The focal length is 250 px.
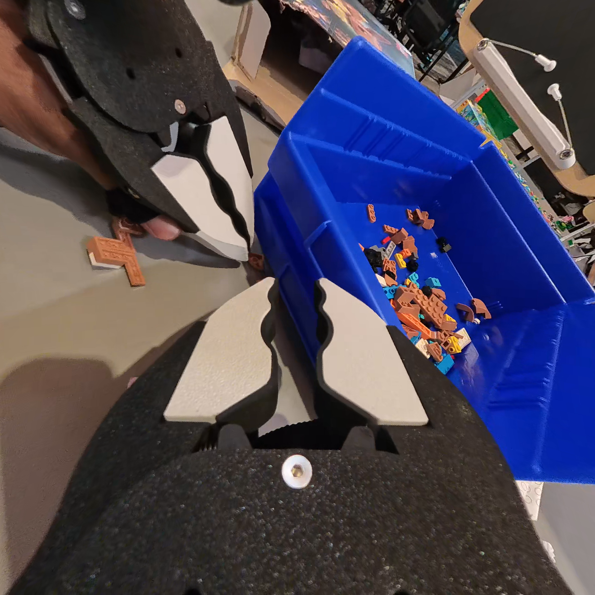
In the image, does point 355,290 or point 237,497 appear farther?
point 355,290

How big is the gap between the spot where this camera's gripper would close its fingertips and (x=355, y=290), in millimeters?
34

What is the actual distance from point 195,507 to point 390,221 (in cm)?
30.6

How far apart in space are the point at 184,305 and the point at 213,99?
132mm

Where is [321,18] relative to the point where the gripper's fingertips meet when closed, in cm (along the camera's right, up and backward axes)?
(3.1, 34.2, -17.0)

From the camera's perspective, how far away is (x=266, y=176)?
0.182 m

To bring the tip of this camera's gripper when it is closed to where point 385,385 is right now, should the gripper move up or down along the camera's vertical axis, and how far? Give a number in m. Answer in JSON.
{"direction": "down", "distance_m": 0.034}

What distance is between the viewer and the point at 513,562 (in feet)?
0.131

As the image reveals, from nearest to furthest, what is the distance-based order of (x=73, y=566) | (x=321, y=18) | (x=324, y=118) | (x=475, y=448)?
(x=73, y=566)
(x=475, y=448)
(x=324, y=118)
(x=321, y=18)

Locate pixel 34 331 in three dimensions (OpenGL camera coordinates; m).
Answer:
(-0.148, -0.019, -0.140)

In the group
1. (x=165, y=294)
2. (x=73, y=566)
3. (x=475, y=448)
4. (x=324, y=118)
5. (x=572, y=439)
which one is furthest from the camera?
(x=165, y=294)

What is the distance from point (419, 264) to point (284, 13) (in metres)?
0.433

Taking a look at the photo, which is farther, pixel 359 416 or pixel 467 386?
pixel 467 386

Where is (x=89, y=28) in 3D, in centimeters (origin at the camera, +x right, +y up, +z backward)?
(-7.9, 10.2, -9.5)

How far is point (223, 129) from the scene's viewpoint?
0.155 meters

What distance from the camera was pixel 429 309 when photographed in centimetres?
23.6

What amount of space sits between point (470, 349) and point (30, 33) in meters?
0.343

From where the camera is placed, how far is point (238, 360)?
0.258ft

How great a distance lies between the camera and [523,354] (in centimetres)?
19.8

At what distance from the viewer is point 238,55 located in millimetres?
315

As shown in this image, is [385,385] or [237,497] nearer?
[237,497]

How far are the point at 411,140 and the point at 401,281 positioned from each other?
12.4cm

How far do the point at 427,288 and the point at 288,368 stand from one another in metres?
0.164

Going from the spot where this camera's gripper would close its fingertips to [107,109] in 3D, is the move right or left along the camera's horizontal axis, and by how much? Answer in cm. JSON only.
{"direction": "left", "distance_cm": 7.9}

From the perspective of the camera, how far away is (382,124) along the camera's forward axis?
18.2cm

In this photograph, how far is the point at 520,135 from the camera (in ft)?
10.774

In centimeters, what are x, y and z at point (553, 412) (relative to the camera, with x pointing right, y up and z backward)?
(12.9, -5.8, -12.6)
